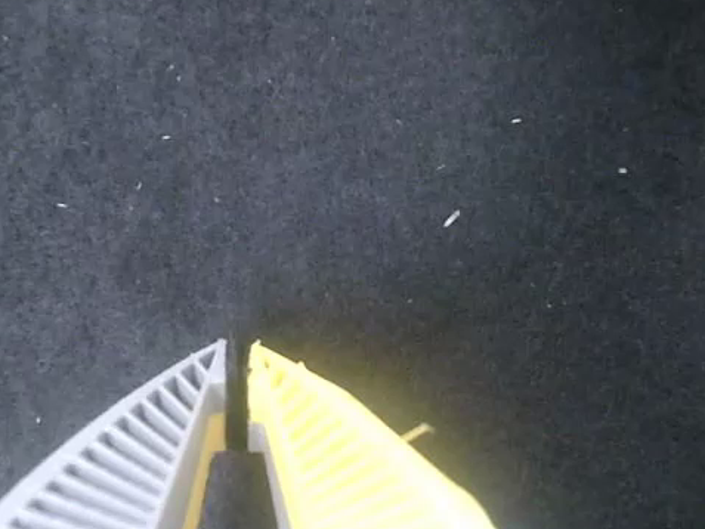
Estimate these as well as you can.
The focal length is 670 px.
The camera sees the surface at [389, 135] at a depth of 13.5 cm.
The camera sees the surface at [401, 452] at a depth of 9.5 cm.
The camera sees the surface at [549, 506] at a depth of 13.5 cm.
The camera sees the surface at [74, 9] at a depth of 13.3 cm.
